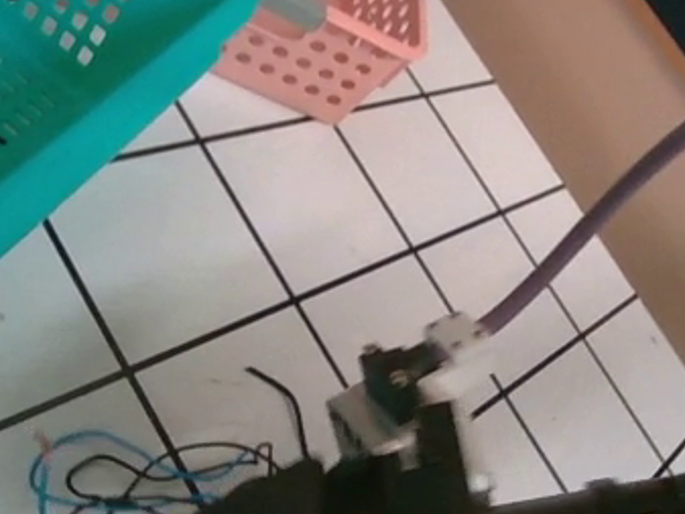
Can you tell me whether the surface at (78, 110) or the surface at (346, 122) is closer to the camera? The surface at (78, 110).
For the log: distance between the surface at (9, 100) and the surface at (45, 137)? 2.4 cm.
distance the surface at (78, 110) and the surface at (346, 122) 17.6 cm.
Tell me which of the surface at (129, 482) and the surface at (9, 100) sits nearer to the lens. The surface at (129, 482).
Give me the range from the camera to the surface at (45, 137). 37.5 cm.
If you measured straight from the surface at (129, 482) to the surface at (541, 399) with a ruler, what would you get? 26.1 cm.
How far into the scene is the surface at (541, 399), counting from the camera? 48.2 cm.
What depth would a depth sensor at the camera report for the surface at (336, 82)? 46.2 cm.
